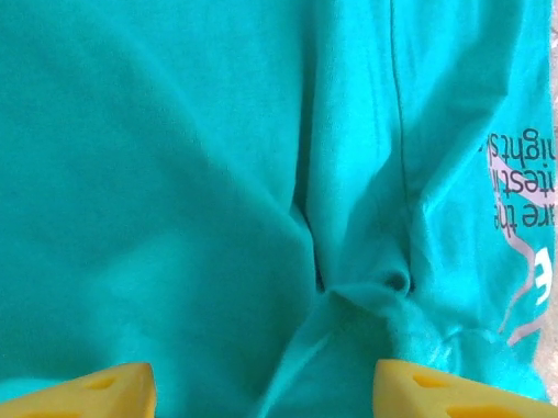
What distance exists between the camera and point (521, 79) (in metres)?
0.271

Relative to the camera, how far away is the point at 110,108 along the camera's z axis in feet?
0.380

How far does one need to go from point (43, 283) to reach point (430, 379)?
0.095m

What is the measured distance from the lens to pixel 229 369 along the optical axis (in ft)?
0.481

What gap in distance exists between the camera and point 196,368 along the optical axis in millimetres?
140

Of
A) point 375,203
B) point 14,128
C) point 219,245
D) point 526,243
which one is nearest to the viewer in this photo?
point 14,128

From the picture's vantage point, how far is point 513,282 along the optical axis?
0.804ft

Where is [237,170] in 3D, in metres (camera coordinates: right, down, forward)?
(-0.013, -0.012, 0.138)

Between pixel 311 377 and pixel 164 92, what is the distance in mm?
113

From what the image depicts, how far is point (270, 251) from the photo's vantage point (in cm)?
14.8

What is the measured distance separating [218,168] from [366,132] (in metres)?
0.076

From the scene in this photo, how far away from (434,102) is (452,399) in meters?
0.174

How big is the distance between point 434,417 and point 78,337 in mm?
93

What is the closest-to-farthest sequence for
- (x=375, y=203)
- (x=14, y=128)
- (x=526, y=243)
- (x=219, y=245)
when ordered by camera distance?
(x=14, y=128) → (x=219, y=245) → (x=375, y=203) → (x=526, y=243)

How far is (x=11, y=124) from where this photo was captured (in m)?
0.103

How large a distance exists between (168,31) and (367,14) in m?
0.090

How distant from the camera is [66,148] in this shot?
0.364ft

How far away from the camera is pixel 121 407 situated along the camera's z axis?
0.071 m

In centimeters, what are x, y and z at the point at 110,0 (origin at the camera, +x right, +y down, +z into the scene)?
(-4.6, -5.7, 11.6)

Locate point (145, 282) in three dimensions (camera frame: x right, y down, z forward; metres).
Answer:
(-0.040, 0.022, 0.127)

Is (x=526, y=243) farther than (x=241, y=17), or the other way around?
(x=526, y=243)

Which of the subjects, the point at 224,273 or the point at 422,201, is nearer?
the point at 224,273

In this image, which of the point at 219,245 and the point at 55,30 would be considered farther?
the point at 219,245
